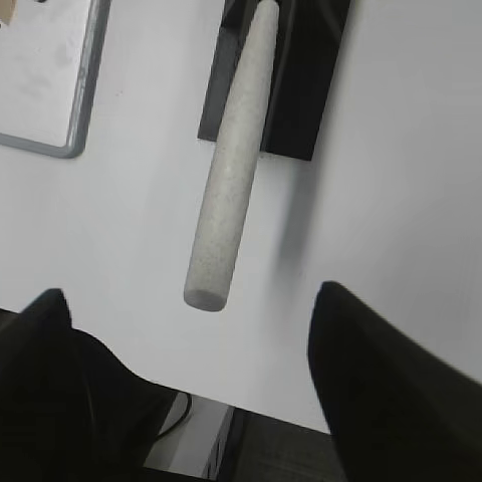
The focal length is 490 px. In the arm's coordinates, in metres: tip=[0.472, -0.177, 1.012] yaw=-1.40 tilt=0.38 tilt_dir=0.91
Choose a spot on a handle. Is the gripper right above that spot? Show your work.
Handle: at (227, 195)
Going straight down, the gripper lands at: (243, 253)
Error right in the picture ≈ -0.006 m
Error up in the picture ≈ 0.024 m
Picture right, in the arm's axes = (cos(yaw), sin(yaw)) = (cos(-1.40), sin(-1.40)) = (0.170, -0.985)
Picture up, in the arm's axes = (-sin(yaw), cos(yaw)) = (0.985, 0.170)
Move = error right × picture right + error up × picture up = -0.006 × (0.170, -0.985) + 0.024 × (0.985, 0.170) = (0.023, 0.010) m
New position = tip + move = (0.472, -0.177) + (0.023, 0.010) = (0.495, -0.167) m
Length of the move = √(0.023² + 0.010²) = 0.025 m
Lined up (within 0.02 m)? 0.025 ≥ 0.02, so no
